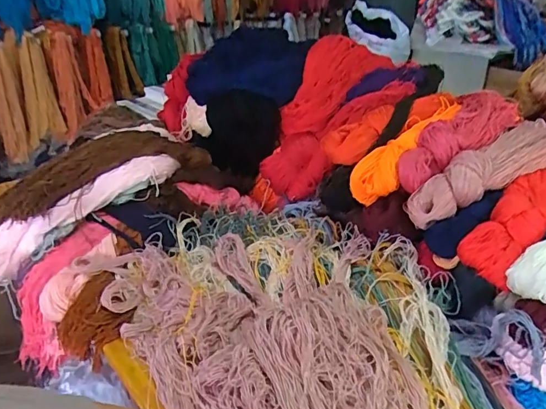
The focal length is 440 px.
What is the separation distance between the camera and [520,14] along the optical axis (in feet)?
7.253

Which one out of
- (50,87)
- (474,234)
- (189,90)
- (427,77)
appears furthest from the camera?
(50,87)

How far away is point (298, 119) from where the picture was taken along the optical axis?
2.567ft

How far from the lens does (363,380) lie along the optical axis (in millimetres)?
491

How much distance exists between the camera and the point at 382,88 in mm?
772

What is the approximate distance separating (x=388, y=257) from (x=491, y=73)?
2020mm

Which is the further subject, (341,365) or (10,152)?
(10,152)

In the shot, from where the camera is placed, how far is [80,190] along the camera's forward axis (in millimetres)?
740

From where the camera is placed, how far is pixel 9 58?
6.973 feet

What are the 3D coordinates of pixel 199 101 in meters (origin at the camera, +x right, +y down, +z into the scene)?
(-0.163, -0.230, 0.982)

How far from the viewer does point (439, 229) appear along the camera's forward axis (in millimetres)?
585

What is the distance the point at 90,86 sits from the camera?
2.371 metres

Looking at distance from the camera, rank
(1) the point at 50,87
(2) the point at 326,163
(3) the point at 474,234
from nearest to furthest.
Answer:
(3) the point at 474,234
(2) the point at 326,163
(1) the point at 50,87

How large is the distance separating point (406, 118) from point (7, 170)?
7.686 ft

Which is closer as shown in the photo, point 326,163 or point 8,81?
point 326,163

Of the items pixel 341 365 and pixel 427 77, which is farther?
pixel 427 77

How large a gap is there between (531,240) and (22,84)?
2478 mm

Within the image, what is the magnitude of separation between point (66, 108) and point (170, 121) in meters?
1.778

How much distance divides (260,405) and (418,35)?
2431 millimetres

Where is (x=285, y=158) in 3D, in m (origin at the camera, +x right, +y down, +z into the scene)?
(0.024, -0.084, 0.808)

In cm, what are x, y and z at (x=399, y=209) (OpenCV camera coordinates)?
(18.3, 0.7, 63.3)

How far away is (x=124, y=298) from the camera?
677 millimetres

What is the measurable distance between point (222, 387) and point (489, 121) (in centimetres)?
53.4
